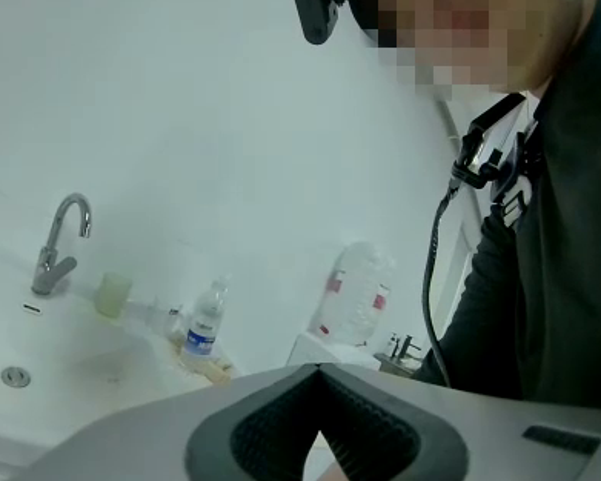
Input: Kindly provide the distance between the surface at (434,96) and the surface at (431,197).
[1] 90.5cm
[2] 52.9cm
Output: [1]
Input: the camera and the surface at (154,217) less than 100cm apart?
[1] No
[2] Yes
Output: [2]
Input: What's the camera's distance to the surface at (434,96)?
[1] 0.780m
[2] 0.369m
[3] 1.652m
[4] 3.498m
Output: [3]
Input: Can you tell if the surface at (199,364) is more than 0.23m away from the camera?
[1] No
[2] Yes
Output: [2]
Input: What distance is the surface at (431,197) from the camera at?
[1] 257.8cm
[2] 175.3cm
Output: [2]
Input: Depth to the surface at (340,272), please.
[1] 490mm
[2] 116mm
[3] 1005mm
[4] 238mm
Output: [3]
